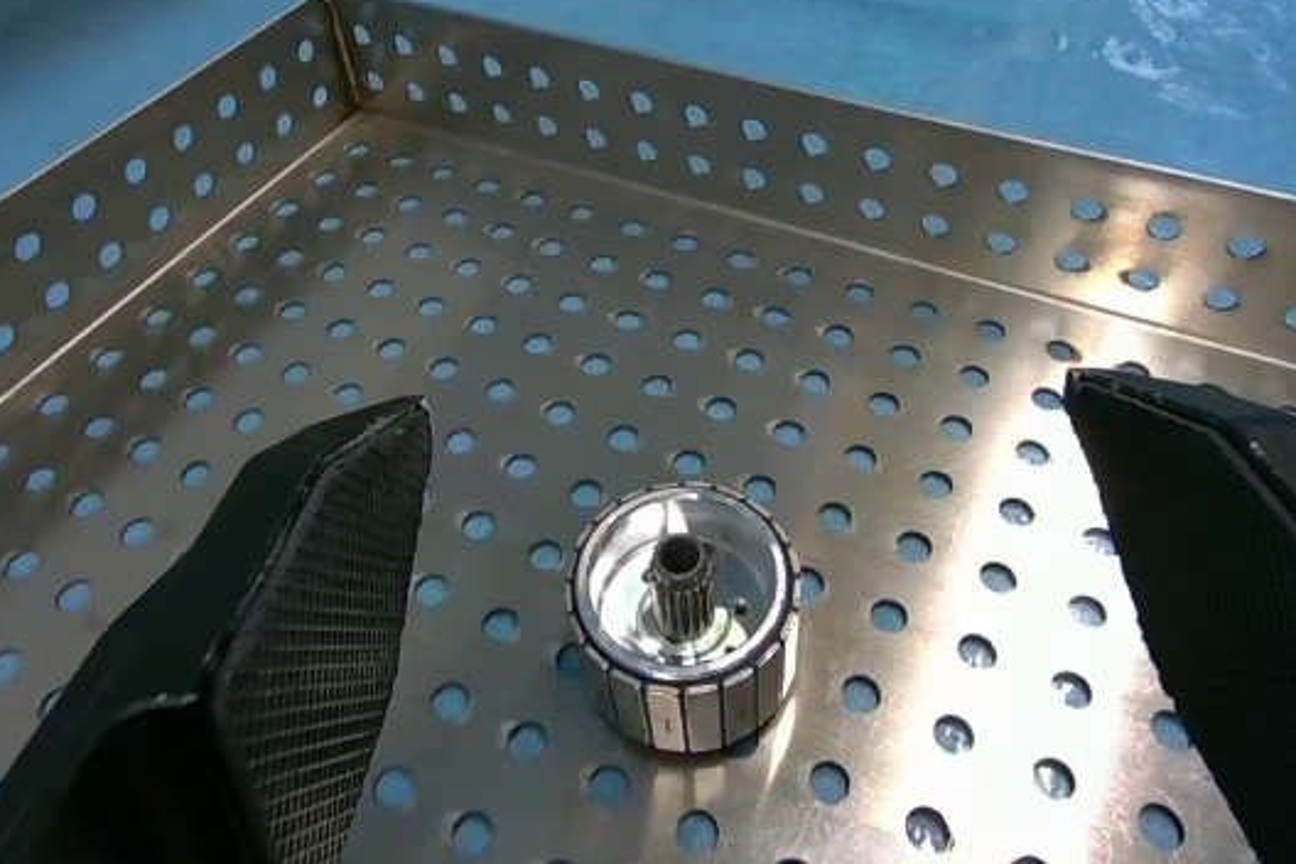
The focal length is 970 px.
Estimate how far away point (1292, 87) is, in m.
0.295
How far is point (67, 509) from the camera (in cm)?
20.4
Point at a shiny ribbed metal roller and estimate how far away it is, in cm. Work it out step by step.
Pixel: (683, 590)
Edges: (683, 484), (683, 752)
Size in pixels = 752 - 484 = 268 px
Actual size ≈ 4.4 cm
Depth = focal length * actual size / size in pixels = 970 * 4.4 / 268 = 15.9 cm
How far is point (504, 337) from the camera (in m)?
0.236
